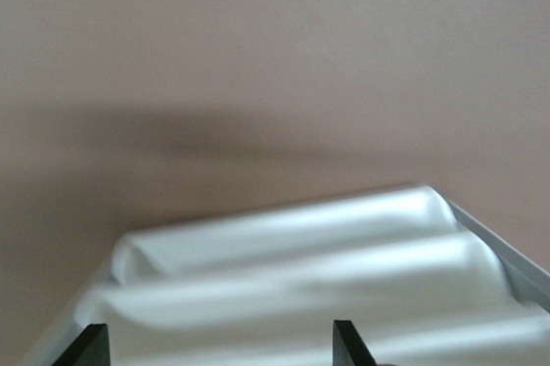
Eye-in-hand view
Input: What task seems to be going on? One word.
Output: Unclear
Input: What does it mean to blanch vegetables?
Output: Boil briefly, then chill in ice water
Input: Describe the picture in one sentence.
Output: A blurry close-up shows a white, wavy-surfaced object with grey edges against a plain brownish-beige surface, with two dark gripper tips at the bottom.
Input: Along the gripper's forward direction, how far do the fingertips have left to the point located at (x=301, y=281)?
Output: 70 mm
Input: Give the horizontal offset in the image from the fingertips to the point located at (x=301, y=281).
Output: right 44 mm
